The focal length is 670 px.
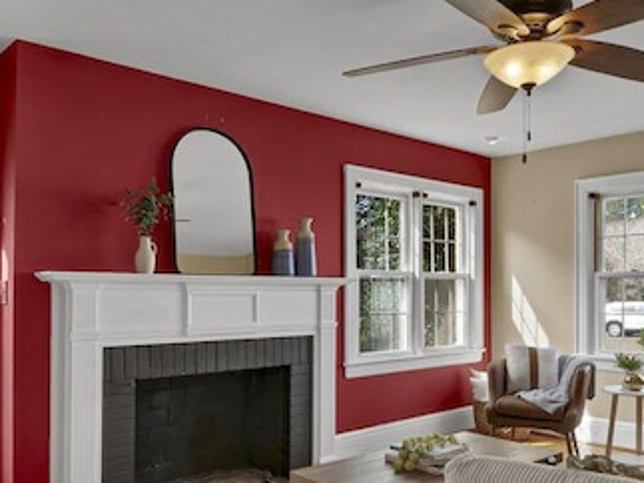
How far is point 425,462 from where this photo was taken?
122 inches

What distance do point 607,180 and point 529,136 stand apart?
0.79 m

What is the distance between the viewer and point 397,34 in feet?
11.5

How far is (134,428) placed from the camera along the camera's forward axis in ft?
12.7

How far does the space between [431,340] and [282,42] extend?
3225 millimetres

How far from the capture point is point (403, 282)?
571cm

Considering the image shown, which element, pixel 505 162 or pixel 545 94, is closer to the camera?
pixel 545 94

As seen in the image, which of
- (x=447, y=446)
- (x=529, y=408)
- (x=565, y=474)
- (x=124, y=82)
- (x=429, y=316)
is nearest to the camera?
(x=565, y=474)

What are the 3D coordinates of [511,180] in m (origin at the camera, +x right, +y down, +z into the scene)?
(1.77, -0.56, 6.30)

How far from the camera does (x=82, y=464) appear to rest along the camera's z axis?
3522 mm

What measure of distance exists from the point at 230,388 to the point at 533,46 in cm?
298

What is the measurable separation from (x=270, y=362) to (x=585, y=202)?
3.13 metres

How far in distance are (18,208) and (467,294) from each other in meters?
4.02

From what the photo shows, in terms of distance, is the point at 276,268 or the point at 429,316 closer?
the point at 276,268

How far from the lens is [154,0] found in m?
3.14

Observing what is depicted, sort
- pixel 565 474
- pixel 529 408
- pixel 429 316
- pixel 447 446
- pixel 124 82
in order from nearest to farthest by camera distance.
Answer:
pixel 565 474 → pixel 447 446 → pixel 124 82 → pixel 529 408 → pixel 429 316

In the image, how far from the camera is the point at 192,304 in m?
3.99

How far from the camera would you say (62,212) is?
3.70 m

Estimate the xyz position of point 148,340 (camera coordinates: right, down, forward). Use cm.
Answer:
(-98, 57, 380)

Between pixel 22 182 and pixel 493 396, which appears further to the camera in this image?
pixel 493 396

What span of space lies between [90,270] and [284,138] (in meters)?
1.69

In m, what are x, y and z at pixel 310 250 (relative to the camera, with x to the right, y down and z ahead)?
(-0.08, 0.07, 4.64)

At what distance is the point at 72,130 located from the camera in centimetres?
376
